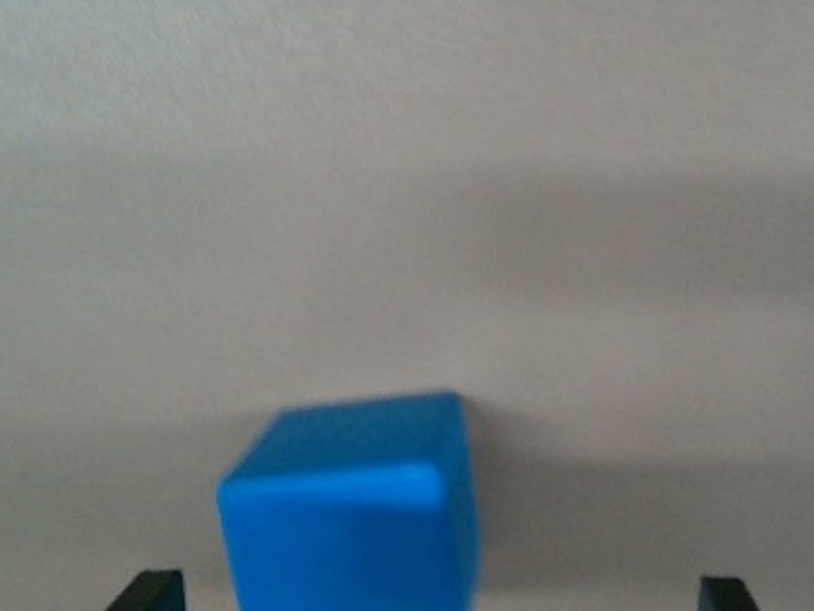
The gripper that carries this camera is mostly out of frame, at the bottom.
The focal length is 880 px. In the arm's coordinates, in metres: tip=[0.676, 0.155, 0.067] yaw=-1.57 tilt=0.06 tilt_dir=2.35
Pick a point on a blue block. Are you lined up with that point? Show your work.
Blue block: at (350, 519)
Spot straight below the gripper: (462, 539)
Error right in the picture ≈ -0.023 m
Error up in the picture ≈ 0.006 m
Picture right, in the arm's axes = (cos(yaw), sin(yaw)) = (cos(-1.57), sin(-1.57)) = (0.001, -1.000)
Picture up, in the arm's axes = (-sin(yaw), cos(yaw)) = (1.000, 0.001)
Move = error right * picture right + error up * picture up = -0.023 * (0.001, -1.000) + 0.006 * (1.000, 0.001) = (0.006, 0.023) m
Target = tip + move = (0.676, 0.155) + (0.006, 0.023) = (0.682, 0.178) m
Distance to move = sqrt(0.006^2 + 0.023^2) = 0.024 m
Lined up (within 0.02 m)? 0.024 >= 0.02, so no
